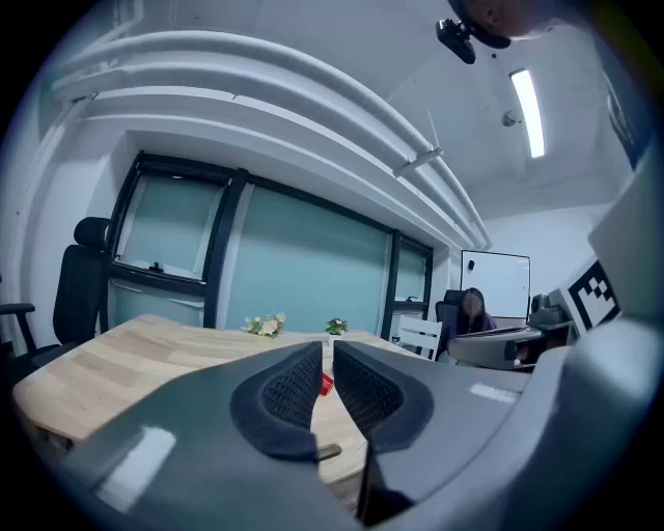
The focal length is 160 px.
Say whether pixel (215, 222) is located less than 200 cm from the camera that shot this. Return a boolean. true
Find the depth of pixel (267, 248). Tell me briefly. 115.9 cm from the camera.
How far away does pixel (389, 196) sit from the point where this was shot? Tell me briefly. Estimated at 137.1 cm.
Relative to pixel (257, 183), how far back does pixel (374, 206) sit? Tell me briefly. Estimated 27.4 cm.
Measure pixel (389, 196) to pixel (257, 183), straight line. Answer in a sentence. It comes to 116.8 cm.
